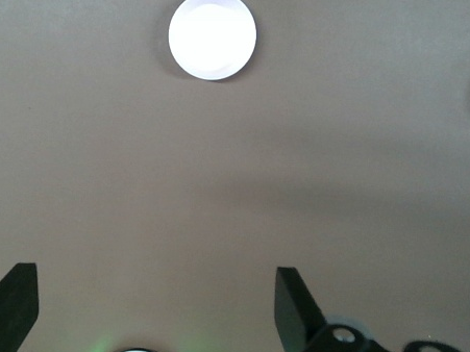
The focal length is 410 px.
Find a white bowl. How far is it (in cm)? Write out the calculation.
Location: (213, 26)
Opposite edges: (169, 35), (255, 35)
Apparent size = 255 - 169 = 86 px
Real size ≈ 12.2 cm
Depth = focal length · real size / apparent size = 410 · 12.2 / 86 = 58.2 cm
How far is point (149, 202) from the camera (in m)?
0.647
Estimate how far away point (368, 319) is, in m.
0.670
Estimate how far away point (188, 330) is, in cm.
68.9
